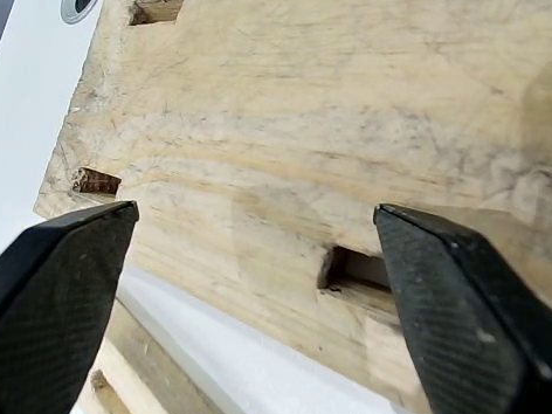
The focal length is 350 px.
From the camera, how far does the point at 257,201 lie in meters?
0.12

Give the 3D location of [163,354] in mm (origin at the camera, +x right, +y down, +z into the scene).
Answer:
(-47, 62, 149)

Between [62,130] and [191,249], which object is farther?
[62,130]

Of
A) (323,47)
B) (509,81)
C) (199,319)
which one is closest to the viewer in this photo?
(509,81)

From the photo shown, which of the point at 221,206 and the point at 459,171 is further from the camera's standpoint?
the point at 221,206

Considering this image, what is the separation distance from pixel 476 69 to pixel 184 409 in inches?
5.63

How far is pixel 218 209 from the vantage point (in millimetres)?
125

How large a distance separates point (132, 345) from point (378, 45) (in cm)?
14.7

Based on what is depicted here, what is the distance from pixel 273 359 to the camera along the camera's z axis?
0.14 metres

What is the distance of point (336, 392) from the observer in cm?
12.2

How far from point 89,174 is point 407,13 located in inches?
6.06

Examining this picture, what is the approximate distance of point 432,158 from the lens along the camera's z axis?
3.64 inches

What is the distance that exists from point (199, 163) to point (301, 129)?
0.143 feet

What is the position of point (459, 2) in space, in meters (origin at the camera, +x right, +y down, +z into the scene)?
(0.050, -0.056, 0.097)

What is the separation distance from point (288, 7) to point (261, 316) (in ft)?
0.35

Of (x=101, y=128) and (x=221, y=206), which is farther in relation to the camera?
(x=101, y=128)

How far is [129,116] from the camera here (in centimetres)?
16.6

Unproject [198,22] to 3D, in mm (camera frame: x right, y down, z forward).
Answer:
(-34, -81, 152)

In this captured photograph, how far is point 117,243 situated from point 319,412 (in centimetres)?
8.9

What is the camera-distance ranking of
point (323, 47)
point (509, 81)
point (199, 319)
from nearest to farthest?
point (509, 81), point (323, 47), point (199, 319)

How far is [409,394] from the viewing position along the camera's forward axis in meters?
0.09

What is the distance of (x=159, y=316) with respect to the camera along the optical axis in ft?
0.55

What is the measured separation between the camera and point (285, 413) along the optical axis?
130 mm
